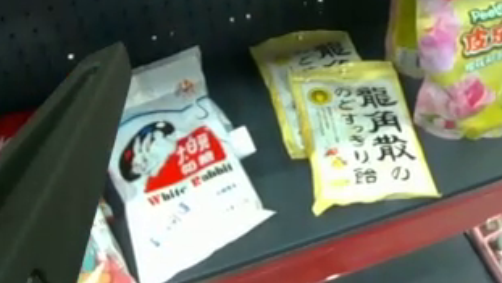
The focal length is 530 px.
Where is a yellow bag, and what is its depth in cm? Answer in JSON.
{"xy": [368, 165], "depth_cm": 55.3}
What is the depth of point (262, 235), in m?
0.520
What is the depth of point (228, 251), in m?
0.506
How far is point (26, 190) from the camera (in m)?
0.085
